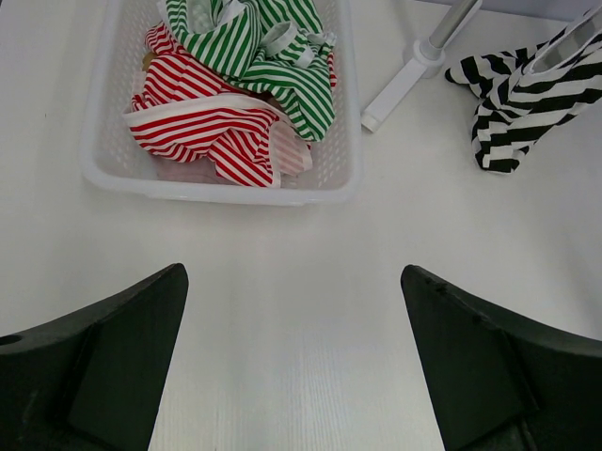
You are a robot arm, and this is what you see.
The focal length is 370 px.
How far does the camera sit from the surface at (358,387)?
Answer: roughly 393 millimetres
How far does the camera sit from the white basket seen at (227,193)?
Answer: roughly 335 millimetres
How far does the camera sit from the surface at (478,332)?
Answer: roughly 91 millimetres
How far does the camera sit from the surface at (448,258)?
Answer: roughly 467 millimetres
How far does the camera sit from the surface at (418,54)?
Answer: roughly 550 millimetres
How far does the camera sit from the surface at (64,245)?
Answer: roughly 387 millimetres
